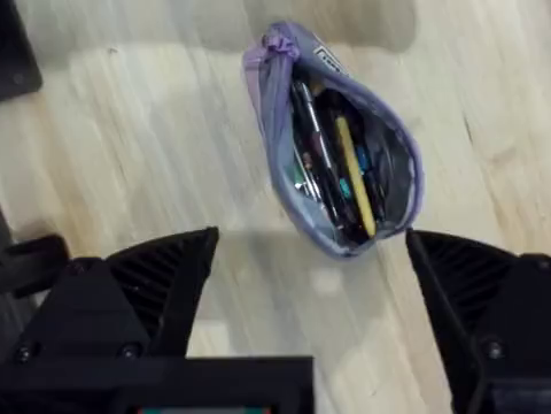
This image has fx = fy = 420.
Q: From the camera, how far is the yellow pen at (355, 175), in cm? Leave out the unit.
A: 37.7
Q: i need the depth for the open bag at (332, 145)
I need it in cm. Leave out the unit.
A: 38.0
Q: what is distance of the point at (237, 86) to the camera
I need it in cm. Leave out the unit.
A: 40.7
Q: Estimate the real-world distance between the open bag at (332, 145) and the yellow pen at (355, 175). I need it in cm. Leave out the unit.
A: 3.4
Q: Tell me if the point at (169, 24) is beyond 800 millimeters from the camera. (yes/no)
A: no
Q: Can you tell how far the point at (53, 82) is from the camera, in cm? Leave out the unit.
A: 39.9
